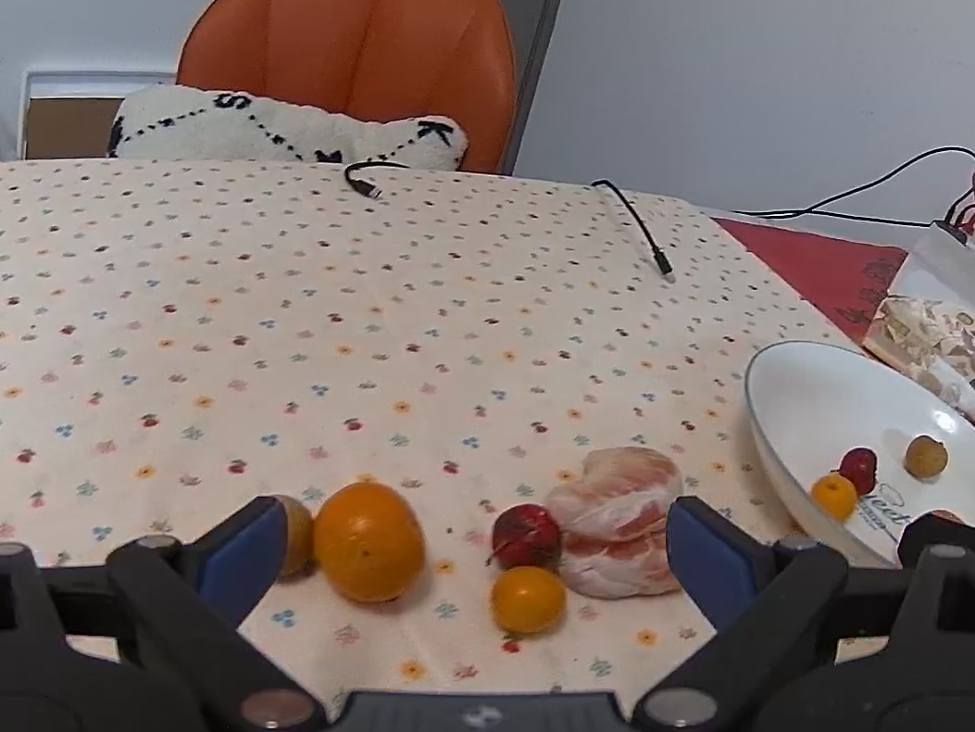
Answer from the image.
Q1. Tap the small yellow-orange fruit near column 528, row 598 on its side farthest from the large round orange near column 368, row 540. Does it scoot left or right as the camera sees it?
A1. left

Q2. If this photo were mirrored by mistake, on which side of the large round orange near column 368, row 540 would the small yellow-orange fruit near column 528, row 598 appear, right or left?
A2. left

